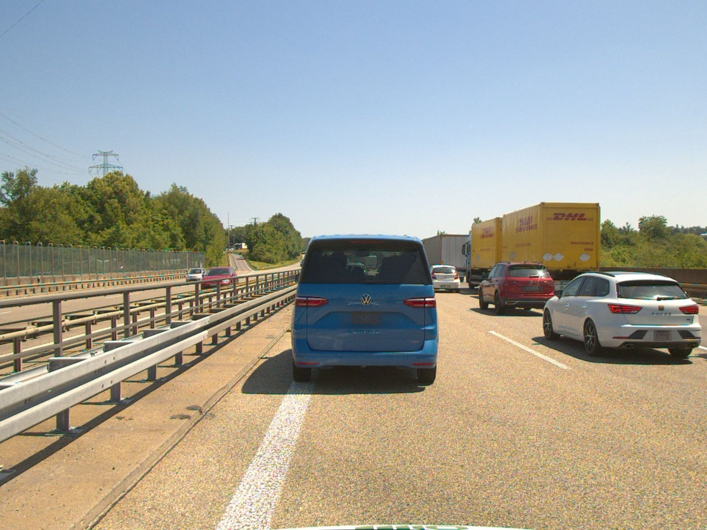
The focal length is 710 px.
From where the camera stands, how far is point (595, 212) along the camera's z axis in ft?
97.2

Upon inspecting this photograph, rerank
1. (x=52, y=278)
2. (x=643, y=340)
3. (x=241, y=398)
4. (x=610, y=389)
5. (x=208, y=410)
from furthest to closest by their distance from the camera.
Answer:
1. (x=52, y=278)
2. (x=643, y=340)
3. (x=610, y=389)
4. (x=241, y=398)
5. (x=208, y=410)

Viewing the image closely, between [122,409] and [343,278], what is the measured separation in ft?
9.84

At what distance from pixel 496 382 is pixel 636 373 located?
2.34m

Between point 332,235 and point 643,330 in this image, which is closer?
point 332,235

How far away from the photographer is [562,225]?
2966 cm

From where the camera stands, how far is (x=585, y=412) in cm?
742

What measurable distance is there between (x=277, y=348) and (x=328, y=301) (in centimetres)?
452

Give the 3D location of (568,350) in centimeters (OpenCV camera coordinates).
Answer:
(397, 150, 1306)

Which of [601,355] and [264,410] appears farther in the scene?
[601,355]

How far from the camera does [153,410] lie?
7042 mm

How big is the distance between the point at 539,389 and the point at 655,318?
12.6 ft

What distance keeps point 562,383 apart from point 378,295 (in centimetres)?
281

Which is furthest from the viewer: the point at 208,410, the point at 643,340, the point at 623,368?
the point at 643,340

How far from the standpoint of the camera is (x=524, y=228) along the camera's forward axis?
3221 cm

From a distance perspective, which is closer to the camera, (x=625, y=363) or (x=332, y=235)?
(x=332, y=235)

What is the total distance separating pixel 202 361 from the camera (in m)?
10.6

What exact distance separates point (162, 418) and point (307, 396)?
1961 millimetres

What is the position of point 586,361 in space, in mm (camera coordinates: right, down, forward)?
(3791, 1501, 11510)

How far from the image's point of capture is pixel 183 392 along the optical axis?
810 cm

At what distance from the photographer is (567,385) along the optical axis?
30.0ft

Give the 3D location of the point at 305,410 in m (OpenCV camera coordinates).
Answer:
(-0.52, 1.50, 7.72)

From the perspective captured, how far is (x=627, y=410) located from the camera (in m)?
7.58
